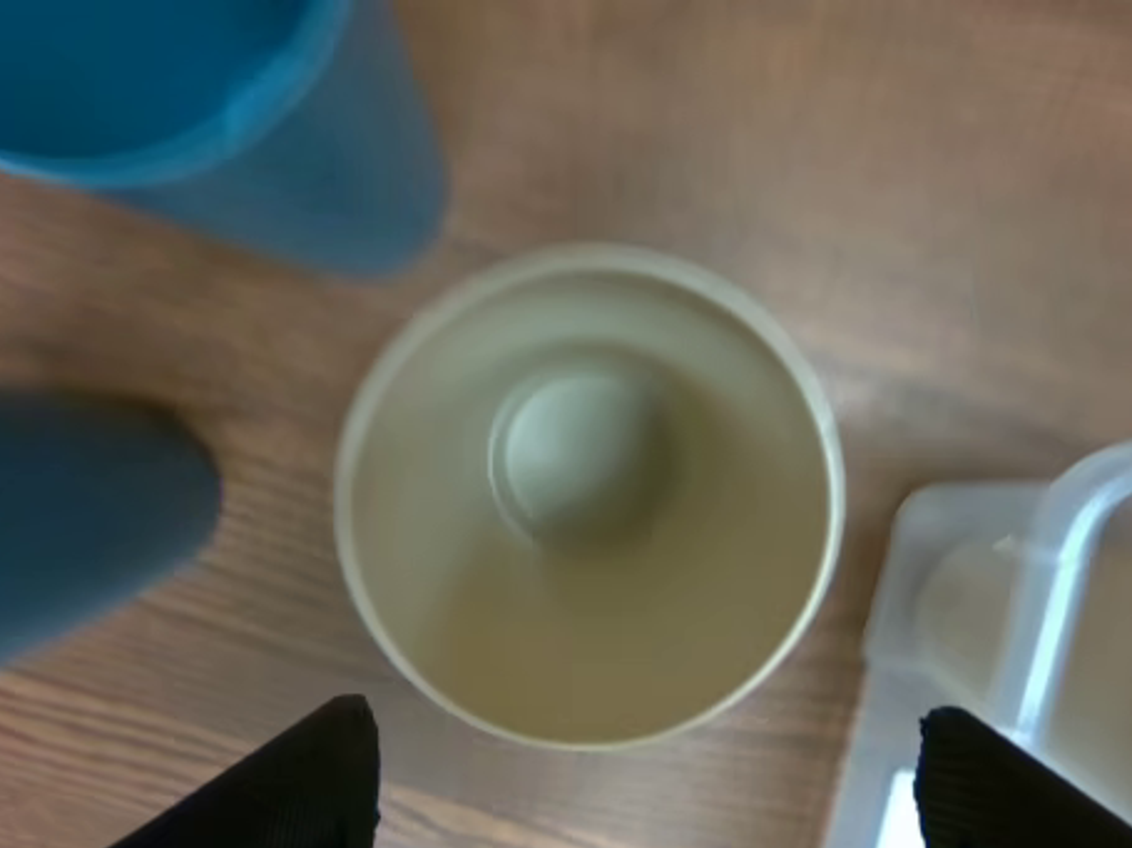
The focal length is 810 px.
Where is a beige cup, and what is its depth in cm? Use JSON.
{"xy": [593, 476], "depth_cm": 30.2}
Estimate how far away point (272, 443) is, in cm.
30.7
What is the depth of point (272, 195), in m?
0.169
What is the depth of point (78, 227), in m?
0.298
